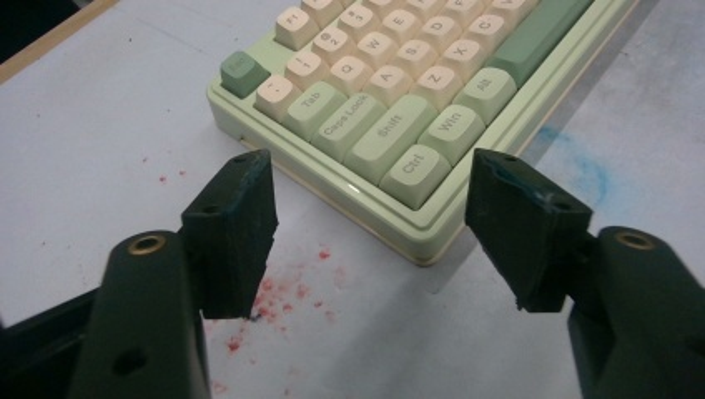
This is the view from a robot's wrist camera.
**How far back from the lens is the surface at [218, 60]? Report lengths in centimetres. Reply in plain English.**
24.8 cm from the camera.

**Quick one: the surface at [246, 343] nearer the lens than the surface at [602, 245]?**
No

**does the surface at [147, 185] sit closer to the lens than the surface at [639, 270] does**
No

